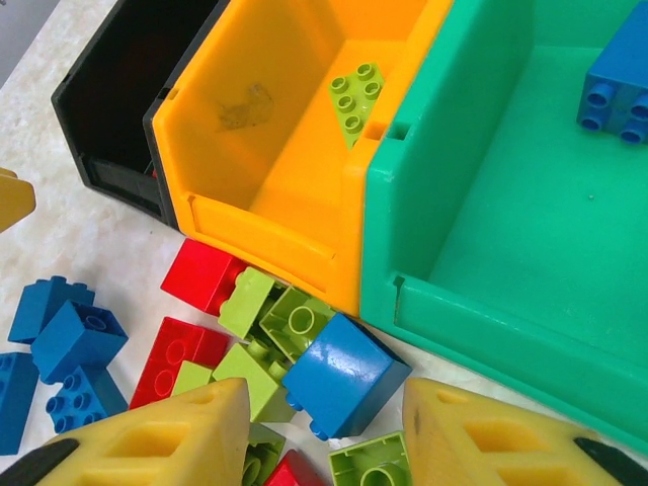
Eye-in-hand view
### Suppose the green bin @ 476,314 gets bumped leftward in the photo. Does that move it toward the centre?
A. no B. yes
B

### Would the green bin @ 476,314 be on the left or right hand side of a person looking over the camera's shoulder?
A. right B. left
A

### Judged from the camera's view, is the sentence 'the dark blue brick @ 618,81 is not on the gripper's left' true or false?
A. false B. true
B

